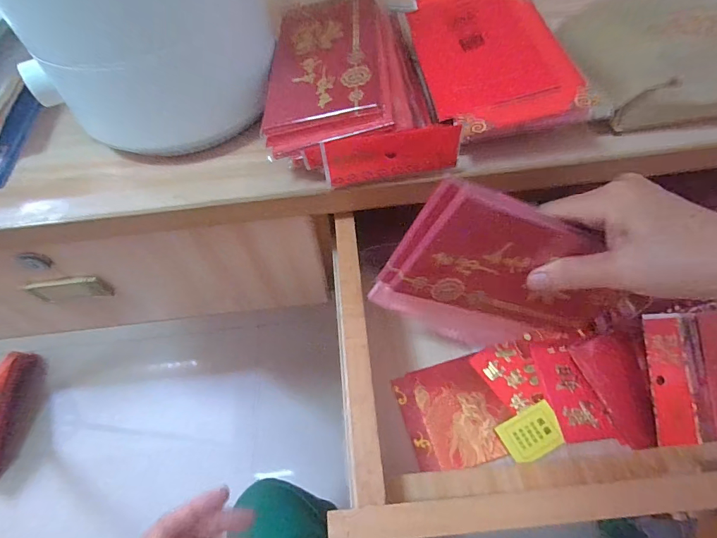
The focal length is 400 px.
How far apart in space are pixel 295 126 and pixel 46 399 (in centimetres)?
125.7

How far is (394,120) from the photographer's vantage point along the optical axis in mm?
277

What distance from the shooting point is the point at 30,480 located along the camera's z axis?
3.462ft

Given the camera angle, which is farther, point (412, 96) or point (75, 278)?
point (75, 278)

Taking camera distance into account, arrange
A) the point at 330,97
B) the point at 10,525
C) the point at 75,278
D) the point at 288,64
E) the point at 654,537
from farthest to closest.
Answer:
the point at 10,525 → the point at 654,537 → the point at 75,278 → the point at 288,64 → the point at 330,97

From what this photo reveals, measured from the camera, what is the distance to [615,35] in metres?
0.337

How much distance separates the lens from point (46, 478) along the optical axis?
1.078 metres

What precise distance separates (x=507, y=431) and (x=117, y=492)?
1265 millimetres

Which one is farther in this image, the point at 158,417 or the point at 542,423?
the point at 158,417

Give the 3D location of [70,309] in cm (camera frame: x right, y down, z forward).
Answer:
(-30.4, 4.2, 41.3)

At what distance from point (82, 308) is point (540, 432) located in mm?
466

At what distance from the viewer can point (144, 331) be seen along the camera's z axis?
4.047ft

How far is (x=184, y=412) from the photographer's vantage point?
1.290 metres

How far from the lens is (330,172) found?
0.295 metres

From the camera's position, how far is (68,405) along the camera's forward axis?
3.680 ft

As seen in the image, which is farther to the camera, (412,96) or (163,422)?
(163,422)

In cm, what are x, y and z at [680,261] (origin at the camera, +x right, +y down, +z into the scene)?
(17.1, -0.4, 21.4)

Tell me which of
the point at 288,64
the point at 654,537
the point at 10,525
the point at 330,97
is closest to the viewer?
the point at 330,97

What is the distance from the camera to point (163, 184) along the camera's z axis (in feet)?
1.059

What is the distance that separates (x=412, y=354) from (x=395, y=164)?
19.1 cm

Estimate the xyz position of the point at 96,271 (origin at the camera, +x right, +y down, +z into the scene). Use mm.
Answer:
(-257, 2, 384)

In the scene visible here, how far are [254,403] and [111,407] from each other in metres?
0.428

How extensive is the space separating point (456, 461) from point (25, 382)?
1234 millimetres
